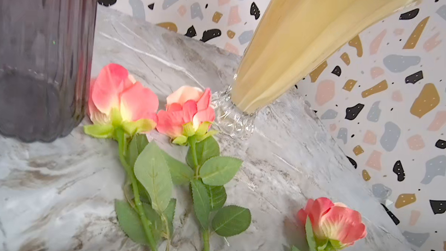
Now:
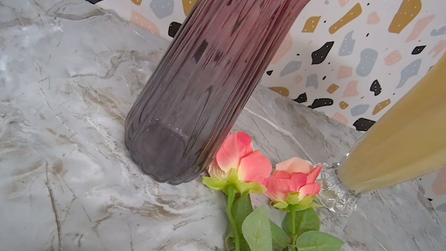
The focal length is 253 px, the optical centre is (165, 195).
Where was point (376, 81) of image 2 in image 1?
[253, 4]
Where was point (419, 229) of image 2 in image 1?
[309, 138]
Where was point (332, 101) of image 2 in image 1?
[219, 32]
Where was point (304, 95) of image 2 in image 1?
[192, 28]
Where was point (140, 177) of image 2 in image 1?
[0, 142]
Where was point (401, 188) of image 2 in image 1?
[291, 105]
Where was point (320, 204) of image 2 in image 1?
[220, 131]
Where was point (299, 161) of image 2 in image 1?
[188, 89]
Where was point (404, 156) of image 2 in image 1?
[280, 64]
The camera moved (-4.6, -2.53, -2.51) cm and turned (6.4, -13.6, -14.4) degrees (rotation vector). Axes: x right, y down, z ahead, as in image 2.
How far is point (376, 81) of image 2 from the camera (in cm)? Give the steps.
In image 1: (253, 4)
Lens distortion: small, but non-square pixels can throw off triangulation
Estimated depth ≈ 53.9 cm
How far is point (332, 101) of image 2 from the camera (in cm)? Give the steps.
In image 1: (219, 32)
Lens distortion: small, but non-square pixels can throw off triangulation
Estimated depth ≈ 57.9 cm
